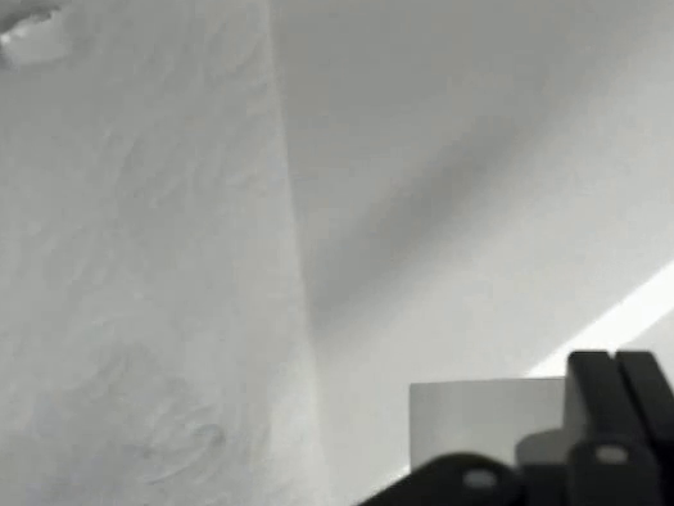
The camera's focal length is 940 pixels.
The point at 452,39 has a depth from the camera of 0.245 meters.
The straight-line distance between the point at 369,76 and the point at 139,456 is 0.125 meters.
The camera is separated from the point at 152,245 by 0.260 meters.
